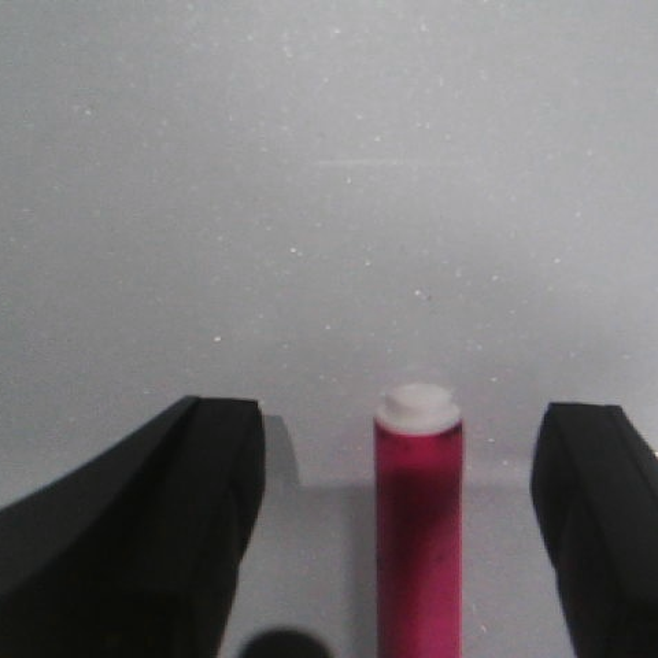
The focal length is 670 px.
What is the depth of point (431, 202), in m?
0.12
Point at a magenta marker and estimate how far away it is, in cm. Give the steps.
Position in the image: (417, 424)
Edge pixels: (377, 520), (459, 520)
Apparent span = 459 - 377 = 82 px
Physical span ~ 1.6 cm
Distance from the camera = focal length * physical span / apparent span = 670 * 1.6 / 82 = 13.1 cm
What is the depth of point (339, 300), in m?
0.13
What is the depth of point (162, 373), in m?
0.13
